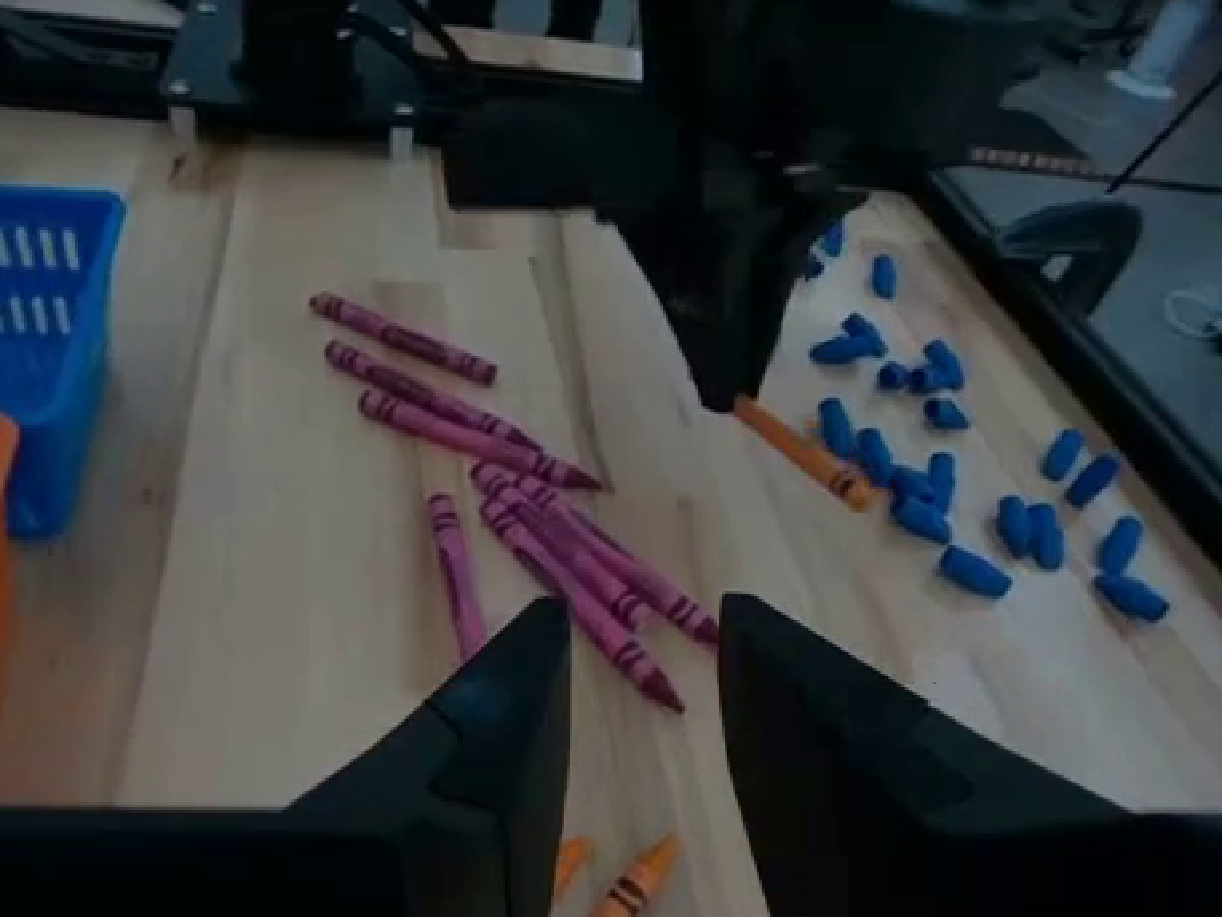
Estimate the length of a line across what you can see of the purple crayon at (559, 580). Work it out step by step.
Actual span ≈ 9.2 cm
Opposite edges: (487, 501), (678, 710)
Span in pixels = √((678 - 487)² + (710 - 501)²) = 283 px
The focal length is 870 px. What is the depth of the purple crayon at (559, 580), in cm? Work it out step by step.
Depth = focal length × actual span / span in pixels = 870 × 9.2 / 283 = 28.3 cm
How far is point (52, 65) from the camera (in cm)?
41.7
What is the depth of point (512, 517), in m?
0.289
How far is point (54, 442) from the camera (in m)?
0.229
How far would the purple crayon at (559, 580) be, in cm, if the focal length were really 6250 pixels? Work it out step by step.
Depth = focal length × actual span / span in pixels = 6250 × 9.2 / 283 = 203.2 cm
